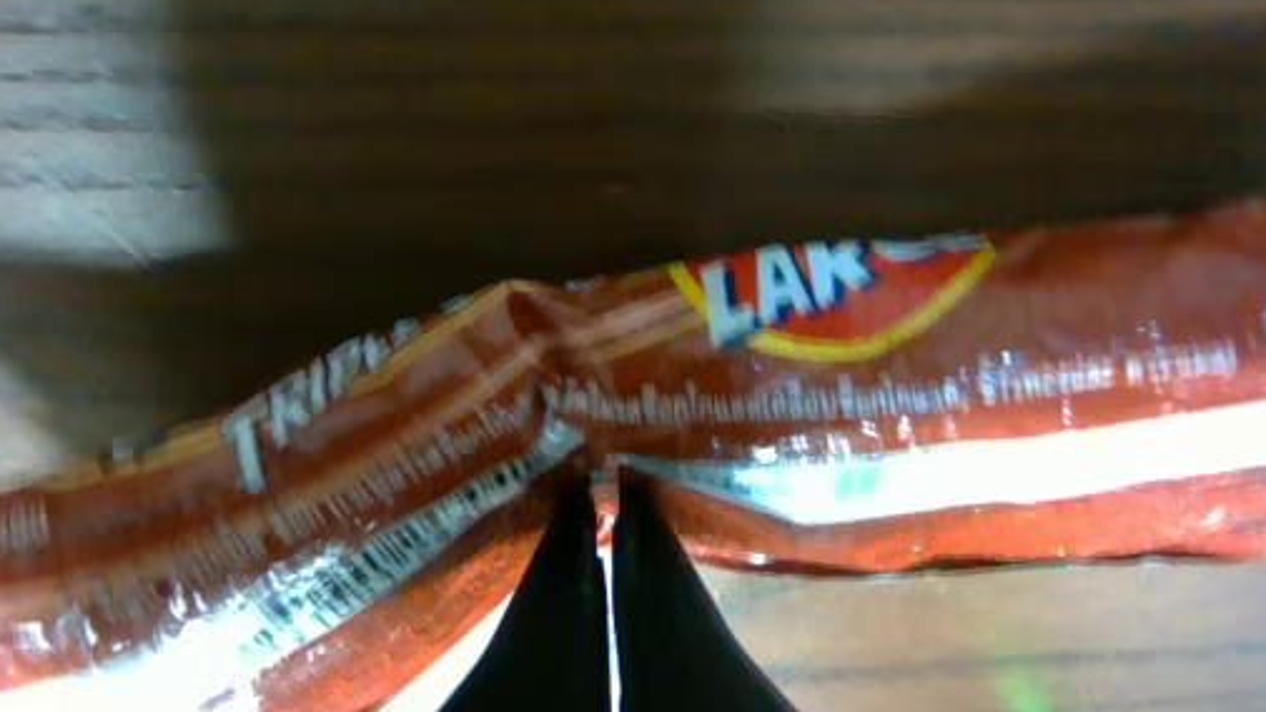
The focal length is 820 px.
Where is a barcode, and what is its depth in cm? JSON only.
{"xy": [319, 597], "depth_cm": 9.6}
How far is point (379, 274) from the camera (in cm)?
8.4
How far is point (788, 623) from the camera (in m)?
0.128
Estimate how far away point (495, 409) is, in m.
0.092
